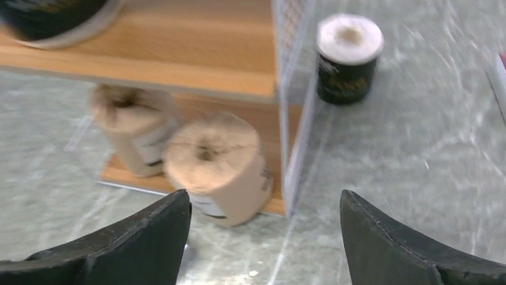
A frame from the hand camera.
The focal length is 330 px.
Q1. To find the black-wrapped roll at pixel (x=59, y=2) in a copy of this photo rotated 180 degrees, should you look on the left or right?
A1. right

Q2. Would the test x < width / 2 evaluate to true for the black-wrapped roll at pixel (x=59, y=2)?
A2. yes

